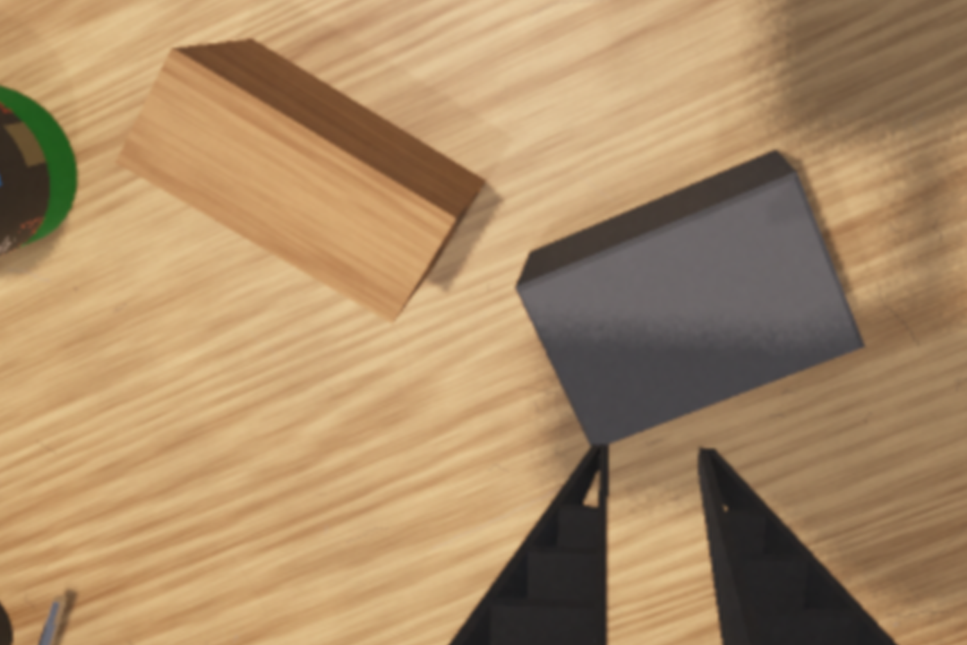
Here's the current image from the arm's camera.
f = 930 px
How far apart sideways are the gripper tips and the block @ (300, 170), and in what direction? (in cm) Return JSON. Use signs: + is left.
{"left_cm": 9.0}
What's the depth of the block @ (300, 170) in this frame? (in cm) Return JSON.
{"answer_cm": 24.5}
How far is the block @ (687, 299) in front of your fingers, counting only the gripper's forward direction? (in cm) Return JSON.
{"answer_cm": 9.3}
